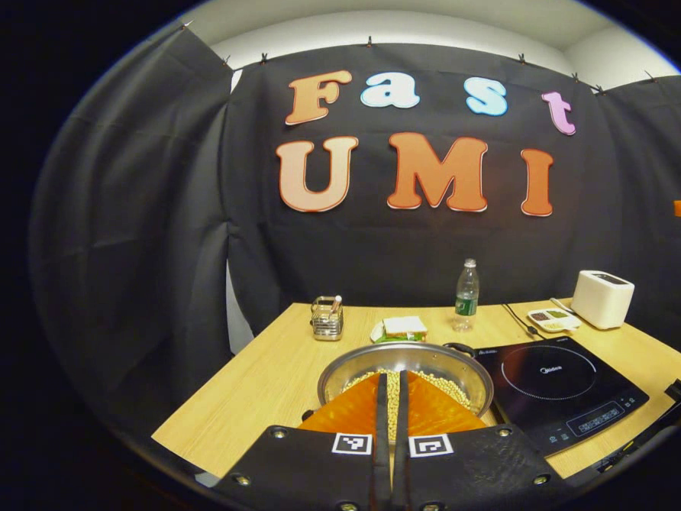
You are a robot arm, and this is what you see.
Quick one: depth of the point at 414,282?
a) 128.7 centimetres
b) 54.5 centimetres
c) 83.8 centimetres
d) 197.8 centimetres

c) 83.8 centimetres

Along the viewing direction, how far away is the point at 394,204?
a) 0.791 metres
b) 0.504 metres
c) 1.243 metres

a) 0.791 metres

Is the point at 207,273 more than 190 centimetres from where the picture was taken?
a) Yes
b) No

b) No

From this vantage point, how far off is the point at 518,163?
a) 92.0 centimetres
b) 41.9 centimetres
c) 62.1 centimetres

c) 62.1 centimetres

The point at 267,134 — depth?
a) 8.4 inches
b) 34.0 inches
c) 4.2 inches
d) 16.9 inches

b) 34.0 inches

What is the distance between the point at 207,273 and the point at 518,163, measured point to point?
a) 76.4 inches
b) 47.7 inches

b) 47.7 inches

